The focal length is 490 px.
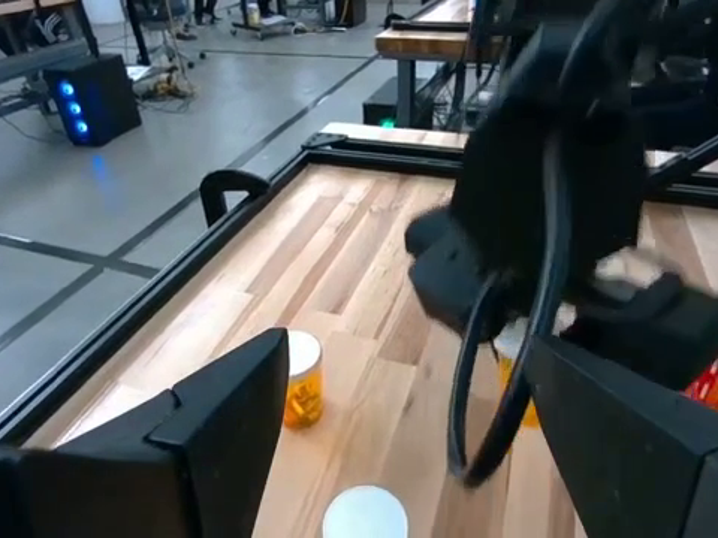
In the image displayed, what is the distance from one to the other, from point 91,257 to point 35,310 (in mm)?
346

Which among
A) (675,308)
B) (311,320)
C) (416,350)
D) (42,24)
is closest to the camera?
(675,308)

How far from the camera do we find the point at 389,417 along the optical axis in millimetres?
382

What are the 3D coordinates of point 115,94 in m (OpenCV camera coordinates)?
(-1.612, -1.157, 3.245)

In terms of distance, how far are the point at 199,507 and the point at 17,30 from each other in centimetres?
399.6

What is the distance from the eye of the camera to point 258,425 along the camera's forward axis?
8.4 centimetres

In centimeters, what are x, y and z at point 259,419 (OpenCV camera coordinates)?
(-1.7, 2.6, 8.4)

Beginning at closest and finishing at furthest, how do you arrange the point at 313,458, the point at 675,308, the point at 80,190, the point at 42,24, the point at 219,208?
the point at 675,308, the point at 313,458, the point at 219,208, the point at 80,190, the point at 42,24

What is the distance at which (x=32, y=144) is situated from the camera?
128.13 inches

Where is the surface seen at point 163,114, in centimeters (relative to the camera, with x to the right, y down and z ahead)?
(-144.9, -115.1, 363.2)

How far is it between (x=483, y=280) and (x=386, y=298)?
295 millimetres

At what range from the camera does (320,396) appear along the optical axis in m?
0.38

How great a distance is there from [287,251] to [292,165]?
8.40 inches

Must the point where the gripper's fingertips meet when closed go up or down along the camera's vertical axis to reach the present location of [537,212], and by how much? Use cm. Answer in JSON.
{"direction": "up", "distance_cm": 3.9}

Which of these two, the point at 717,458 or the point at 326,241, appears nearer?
the point at 717,458

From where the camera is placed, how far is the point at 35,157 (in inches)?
120.88

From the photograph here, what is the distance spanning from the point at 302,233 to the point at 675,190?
496mm

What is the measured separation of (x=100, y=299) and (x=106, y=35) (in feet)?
11.89

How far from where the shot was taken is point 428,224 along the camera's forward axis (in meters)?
0.32

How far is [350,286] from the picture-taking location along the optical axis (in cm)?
52.3

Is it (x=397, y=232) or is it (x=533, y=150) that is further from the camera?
(x=397, y=232)

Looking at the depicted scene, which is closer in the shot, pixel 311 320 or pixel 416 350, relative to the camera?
pixel 416 350

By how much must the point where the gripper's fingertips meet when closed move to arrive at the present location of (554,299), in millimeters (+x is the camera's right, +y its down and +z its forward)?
(43, -11, 28)

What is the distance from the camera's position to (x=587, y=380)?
0.08m

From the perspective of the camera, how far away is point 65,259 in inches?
83.75

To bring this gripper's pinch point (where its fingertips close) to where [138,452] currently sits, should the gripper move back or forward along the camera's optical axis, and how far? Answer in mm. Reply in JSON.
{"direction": "back", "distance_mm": 53}

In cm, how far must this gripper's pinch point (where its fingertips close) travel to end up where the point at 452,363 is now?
32.9
